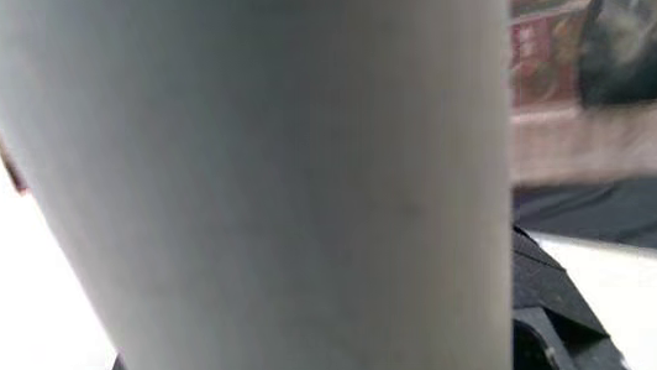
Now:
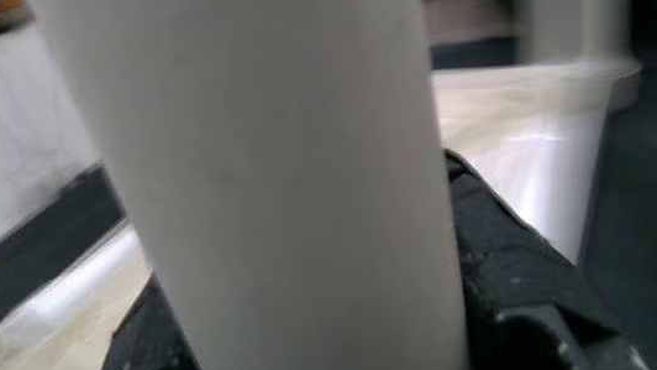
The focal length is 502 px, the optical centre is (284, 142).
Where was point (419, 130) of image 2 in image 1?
moved
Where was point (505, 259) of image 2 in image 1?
on the gripper
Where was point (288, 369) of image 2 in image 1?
out of view
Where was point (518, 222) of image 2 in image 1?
on the gripper
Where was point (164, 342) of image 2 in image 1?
on the gripper
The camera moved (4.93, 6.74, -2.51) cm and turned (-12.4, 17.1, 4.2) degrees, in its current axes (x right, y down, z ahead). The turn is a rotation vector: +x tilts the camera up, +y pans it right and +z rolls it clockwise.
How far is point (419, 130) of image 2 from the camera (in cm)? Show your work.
Same point in image 1: it moved, so can't triangulate
Depth by eye ≈ 5.4 cm
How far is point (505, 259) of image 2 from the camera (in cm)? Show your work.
Same point in image 1: it moves with the camera, so can't triangulate
Depth by eye ≈ 6.1 cm
